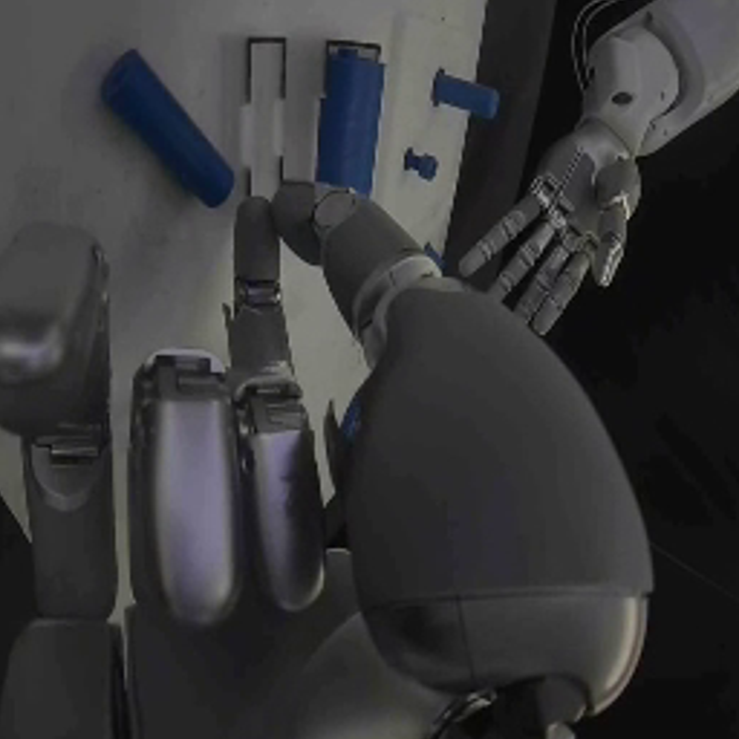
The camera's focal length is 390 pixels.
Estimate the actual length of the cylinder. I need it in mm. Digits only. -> 53
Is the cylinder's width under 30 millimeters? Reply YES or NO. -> YES
